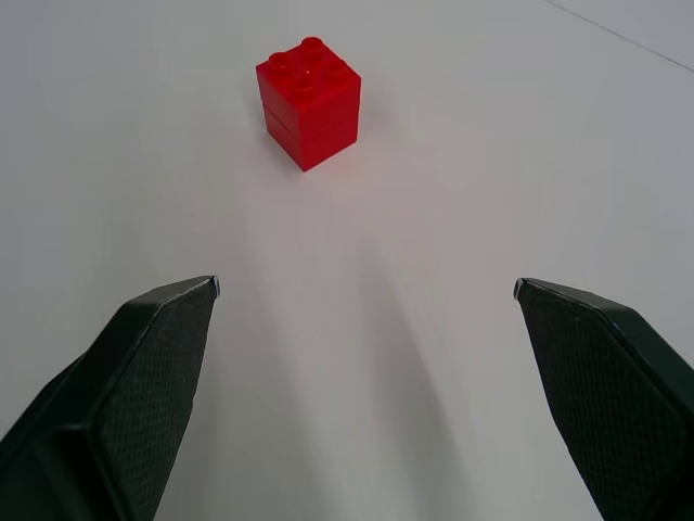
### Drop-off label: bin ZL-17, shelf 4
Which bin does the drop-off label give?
Bin ZL-17

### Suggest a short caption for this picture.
Red toy bricks in front of an open gripper

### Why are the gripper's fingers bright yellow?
The gripper's fingers are not yellow; they are black.

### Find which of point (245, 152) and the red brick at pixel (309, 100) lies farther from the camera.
Point (245, 152)

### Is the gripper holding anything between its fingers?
No, the space between its fingers is empty.

